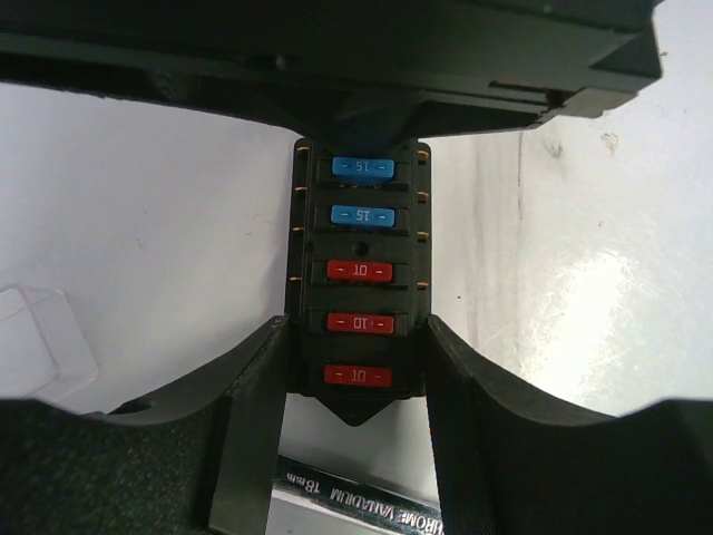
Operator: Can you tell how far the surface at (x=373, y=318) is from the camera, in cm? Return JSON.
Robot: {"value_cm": 13.3}
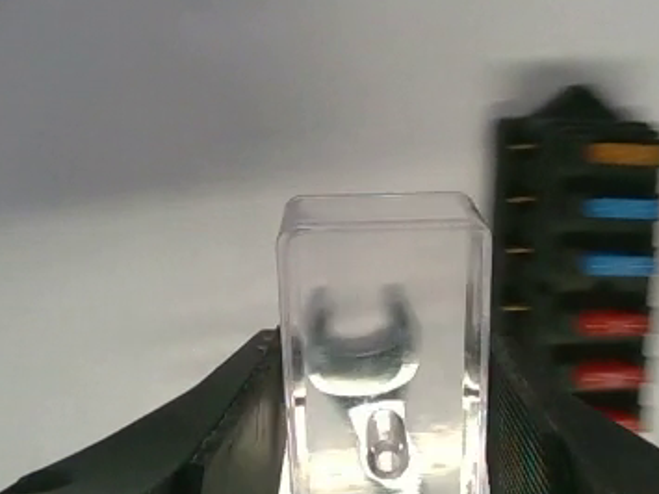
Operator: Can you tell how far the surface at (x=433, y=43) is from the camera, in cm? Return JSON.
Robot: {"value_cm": 21.3}
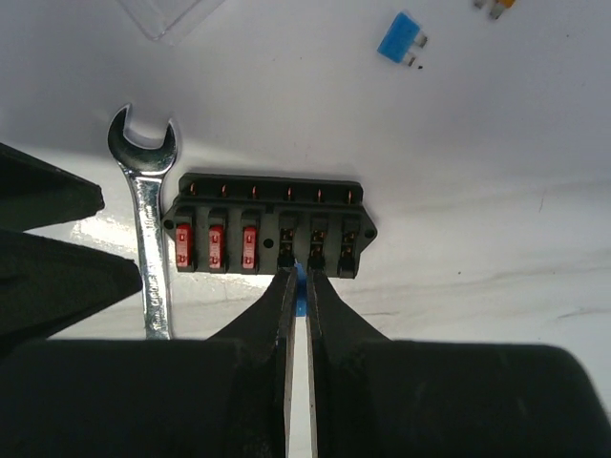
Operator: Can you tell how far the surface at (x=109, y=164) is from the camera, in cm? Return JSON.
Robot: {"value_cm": 19.3}
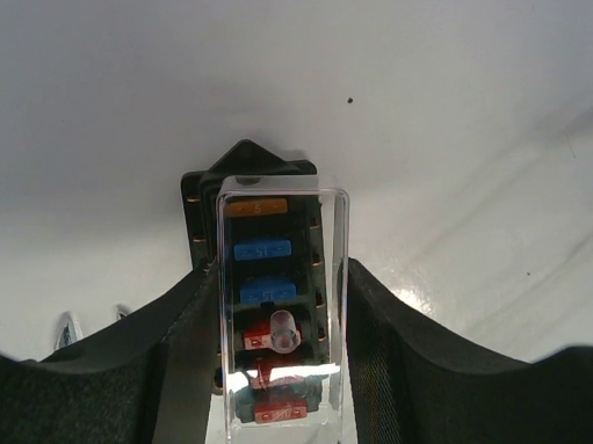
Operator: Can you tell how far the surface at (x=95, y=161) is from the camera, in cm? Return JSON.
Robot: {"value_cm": 17.1}
